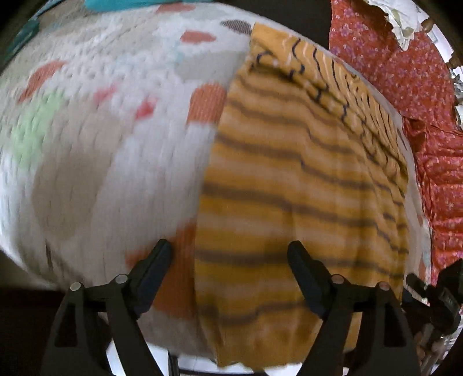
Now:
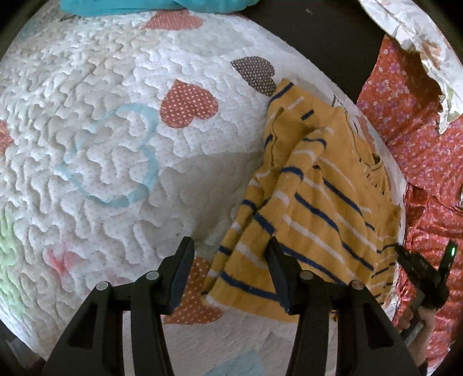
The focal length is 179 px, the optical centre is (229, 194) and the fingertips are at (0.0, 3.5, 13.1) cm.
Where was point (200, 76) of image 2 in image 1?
[201, 28]
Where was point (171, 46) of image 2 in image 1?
[178, 17]
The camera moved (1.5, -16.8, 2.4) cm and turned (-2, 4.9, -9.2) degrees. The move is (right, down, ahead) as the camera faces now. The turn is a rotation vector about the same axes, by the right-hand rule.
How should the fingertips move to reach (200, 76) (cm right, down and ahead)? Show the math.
Match in image 1: (201, 28)
Lens distortion: too large to triangulate
Depth ≈ 16.9 cm
Right of the camera ≈ -3.3 cm
Down from the camera ≈ -13.4 cm
Offset = (right, down, depth) - fingertips = (-3.3, -13.4, 16.9) - (0.0, 3.5, 13.1) = (-3.3, -16.9, 3.8) cm
Between the fingers? no
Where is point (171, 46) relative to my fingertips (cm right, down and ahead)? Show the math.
Match in image 1: (178, 17)
Lens distortion: too large to triangulate
Depth ≈ 15.9 cm
Right of the camera ≈ -7.4 cm
Down from the camera ≈ -18.9 cm
Offset = (right, down, depth) - fingertips = (-7.4, -18.9, 15.9) - (0.0, 3.5, 13.1) = (-7.4, -22.4, 2.8) cm
Between the fingers? no
